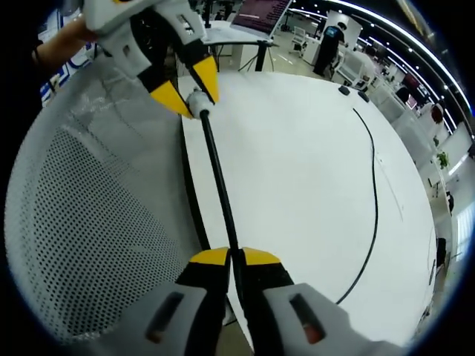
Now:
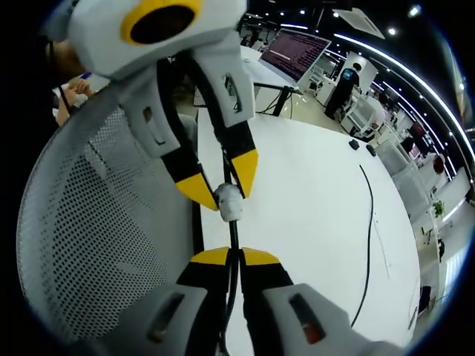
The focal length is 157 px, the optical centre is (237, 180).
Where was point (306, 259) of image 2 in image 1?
[309, 197]
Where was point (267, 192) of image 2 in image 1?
[254, 134]
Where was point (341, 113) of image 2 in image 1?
[330, 70]
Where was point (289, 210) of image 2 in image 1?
[281, 148]
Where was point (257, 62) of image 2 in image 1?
[229, 28]
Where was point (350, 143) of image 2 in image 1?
[340, 89]
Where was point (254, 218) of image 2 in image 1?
[243, 159]
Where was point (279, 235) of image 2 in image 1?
[273, 173]
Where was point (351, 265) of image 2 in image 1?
[360, 204]
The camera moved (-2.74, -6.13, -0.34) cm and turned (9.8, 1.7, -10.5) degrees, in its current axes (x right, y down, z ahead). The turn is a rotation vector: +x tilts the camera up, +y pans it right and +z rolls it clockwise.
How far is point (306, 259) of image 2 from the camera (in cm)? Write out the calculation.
Same point in image 1: (309, 197)
Lens distortion: too large to triangulate
Depth by eye: about 27.0 cm
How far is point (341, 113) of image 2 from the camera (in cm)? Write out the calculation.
Same point in image 1: (330, 70)
Lens distortion: too large to triangulate
Depth by eye: about 279.1 cm
